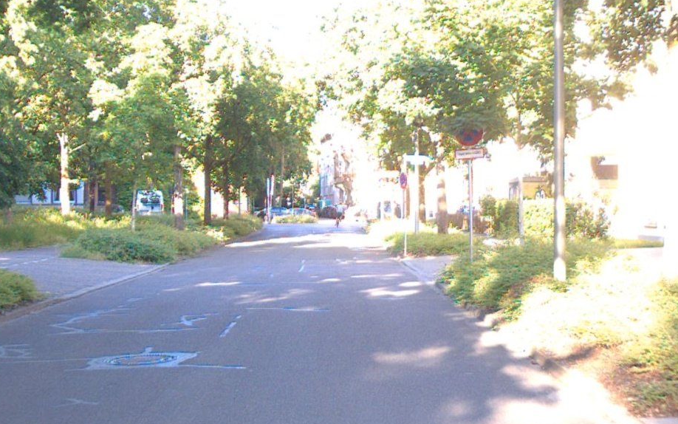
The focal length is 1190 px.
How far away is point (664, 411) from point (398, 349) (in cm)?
448

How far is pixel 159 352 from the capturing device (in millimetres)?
13087

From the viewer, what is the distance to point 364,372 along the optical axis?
451 inches

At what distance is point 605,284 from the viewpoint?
13789 millimetres

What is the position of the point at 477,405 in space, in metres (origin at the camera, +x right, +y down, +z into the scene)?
(1.12, 1.49, 9.60)

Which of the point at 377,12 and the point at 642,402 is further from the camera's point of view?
the point at 377,12

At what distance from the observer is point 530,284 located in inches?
603

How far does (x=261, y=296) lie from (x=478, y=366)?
9.56m

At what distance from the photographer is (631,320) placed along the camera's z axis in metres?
11.3

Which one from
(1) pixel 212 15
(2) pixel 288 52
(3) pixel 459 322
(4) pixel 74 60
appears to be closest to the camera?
(3) pixel 459 322

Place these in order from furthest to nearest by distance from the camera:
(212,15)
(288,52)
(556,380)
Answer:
1. (288,52)
2. (212,15)
3. (556,380)

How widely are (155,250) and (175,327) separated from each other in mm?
19650

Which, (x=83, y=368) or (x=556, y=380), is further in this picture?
(x=83, y=368)

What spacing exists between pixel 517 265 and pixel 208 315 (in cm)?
477

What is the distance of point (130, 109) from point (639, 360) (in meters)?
31.7

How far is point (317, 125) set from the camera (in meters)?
58.7

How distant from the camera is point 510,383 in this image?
421 inches

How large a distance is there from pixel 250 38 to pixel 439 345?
39320 mm

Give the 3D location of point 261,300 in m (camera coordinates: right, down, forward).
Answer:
(-1.31, 1.42, 20.22)

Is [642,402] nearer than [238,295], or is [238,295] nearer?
[642,402]

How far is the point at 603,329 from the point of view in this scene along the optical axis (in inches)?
464

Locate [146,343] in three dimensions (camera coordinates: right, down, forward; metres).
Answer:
(-2.27, 1.48, 14.12)

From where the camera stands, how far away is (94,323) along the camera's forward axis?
17011mm
